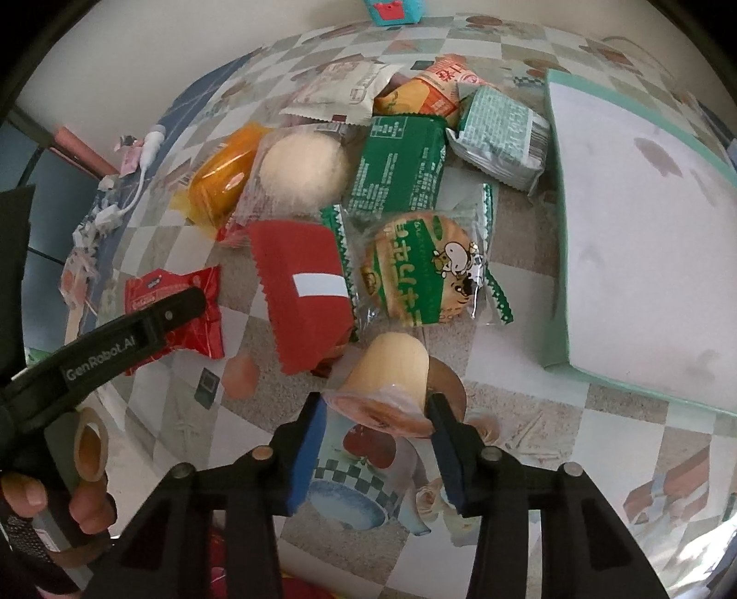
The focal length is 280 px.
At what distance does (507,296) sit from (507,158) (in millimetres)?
74

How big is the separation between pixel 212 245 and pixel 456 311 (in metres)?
0.192

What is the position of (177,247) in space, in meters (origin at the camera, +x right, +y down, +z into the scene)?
(-0.184, -0.073, 0.212)

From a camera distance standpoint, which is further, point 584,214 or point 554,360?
point 584,214

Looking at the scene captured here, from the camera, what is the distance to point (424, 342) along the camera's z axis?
136 mm

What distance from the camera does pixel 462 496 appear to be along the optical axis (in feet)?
0.208

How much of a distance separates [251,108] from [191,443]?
35.7 centimetres

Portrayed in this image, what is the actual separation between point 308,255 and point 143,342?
0.081 m

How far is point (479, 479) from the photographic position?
67mm

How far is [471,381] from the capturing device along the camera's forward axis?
126mm

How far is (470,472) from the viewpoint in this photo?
69 mm

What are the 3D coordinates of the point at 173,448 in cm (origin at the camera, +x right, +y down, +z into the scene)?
(-15.3, 9.5, 16.2)

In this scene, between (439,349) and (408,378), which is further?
(439,349)

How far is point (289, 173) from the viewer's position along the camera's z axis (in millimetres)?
137

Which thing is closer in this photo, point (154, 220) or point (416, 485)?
point (416, 485)

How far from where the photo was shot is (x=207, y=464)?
0.151 meters

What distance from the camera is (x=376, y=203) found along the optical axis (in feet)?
0.439

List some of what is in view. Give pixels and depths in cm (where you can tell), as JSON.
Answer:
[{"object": "green packet", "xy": [396, 171], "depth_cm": 13.0}, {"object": "cow-print biscuit", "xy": [424, 272], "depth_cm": 11.5}, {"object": "red striped packet", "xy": [304, 286], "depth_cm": 8.1}, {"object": "peach pudding cup", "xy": [392, 369], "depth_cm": 10.6}, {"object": "mint-rimmed tray", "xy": [643, 265]}]
